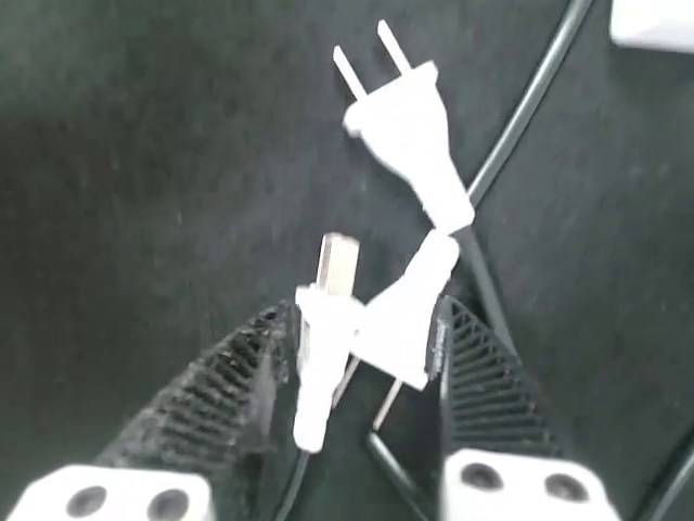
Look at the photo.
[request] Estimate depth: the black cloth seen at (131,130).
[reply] Close to 12.7 cm.
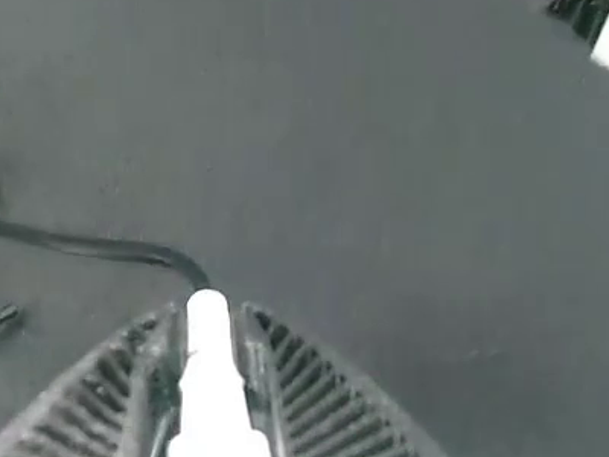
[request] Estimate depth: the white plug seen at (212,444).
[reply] Close to 10.9 cm.
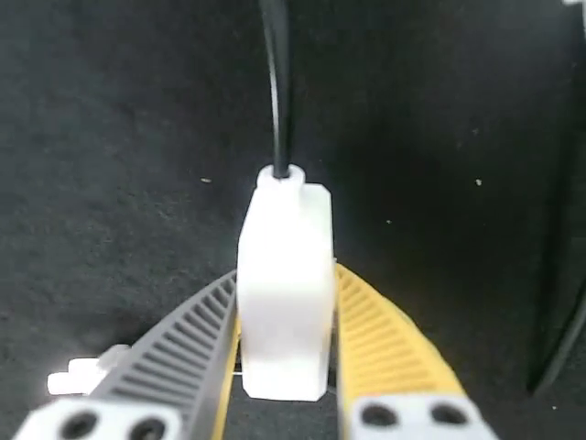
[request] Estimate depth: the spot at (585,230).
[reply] Close to 12.6 cm.
